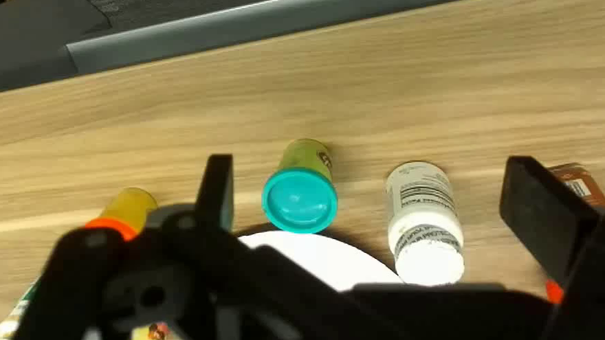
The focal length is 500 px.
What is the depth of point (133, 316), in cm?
11.1
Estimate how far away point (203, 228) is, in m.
0.113
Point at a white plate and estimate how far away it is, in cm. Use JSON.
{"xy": [331, 259], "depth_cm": 41.3}
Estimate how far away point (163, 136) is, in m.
0.392
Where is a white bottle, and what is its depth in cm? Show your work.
Location: (426, 238)
Opposite edges: (389, 224), (459, 222)
Size in the image = sqrt((459 - 389)^2 + (224 - 222)^2) = 70 px
Physical size ≈ 4.2 cm
Depth = focal length * physical size / size in the image = 500 * 4.2 / 70 = 30.0 cm
